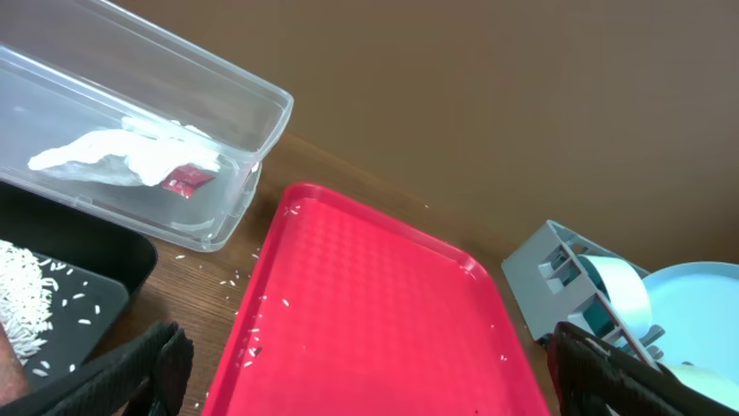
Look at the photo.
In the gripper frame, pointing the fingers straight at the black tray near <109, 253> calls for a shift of 17.5 centimeters left and 6.4 centimeters down.
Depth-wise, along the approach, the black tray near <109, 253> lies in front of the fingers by 14.0 centimeters.
